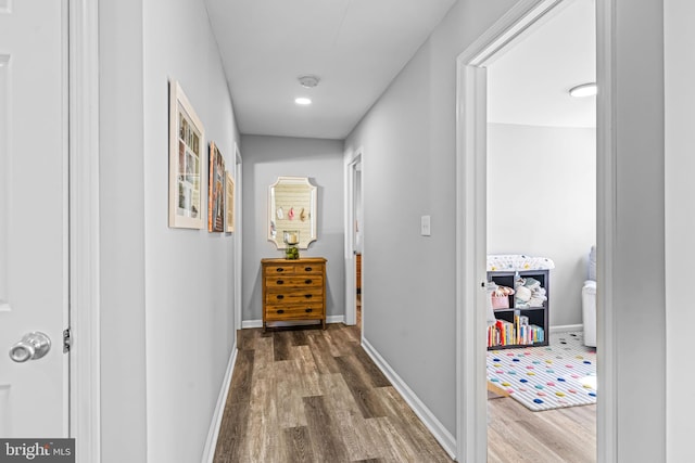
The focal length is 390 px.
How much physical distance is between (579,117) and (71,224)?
463 cm

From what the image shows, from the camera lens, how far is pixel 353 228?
15.9 ft

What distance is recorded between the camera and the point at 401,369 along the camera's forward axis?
2.91 m

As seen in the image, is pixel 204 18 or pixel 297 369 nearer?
pixel 204 18

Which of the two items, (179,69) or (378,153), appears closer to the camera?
(179,69)

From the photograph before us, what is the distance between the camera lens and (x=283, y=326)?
15.6 feet

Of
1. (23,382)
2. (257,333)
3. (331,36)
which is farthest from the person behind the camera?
(257,333)

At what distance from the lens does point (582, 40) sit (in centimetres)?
243

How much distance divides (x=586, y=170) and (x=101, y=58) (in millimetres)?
5042

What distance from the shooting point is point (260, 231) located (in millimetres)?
4859

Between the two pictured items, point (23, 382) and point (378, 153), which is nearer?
point (23, 382)

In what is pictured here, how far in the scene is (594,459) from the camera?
201 centimetres

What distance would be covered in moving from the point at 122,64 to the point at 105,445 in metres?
1.00

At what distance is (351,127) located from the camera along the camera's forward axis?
4414mm

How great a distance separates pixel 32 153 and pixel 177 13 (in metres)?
0.79

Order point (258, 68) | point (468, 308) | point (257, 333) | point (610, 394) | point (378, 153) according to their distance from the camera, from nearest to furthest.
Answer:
1. point (610, 394)
2. point (468, 308)
3. point (258, 68)
4. point (378, 153)
5. point (257, 333)

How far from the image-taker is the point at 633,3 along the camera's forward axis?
1.07 metres

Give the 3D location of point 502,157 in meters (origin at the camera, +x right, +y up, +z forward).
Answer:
(1.78, 0.85, 4.47)

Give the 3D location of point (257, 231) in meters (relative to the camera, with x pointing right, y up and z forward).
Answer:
(-1.12, 0.00, 4.85)

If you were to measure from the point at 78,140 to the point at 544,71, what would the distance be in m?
3.08

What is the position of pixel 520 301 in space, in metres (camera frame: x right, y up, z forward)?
(1.79, -0.73, 4.01)

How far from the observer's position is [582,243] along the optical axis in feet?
15.1

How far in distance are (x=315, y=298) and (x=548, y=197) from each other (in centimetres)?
299
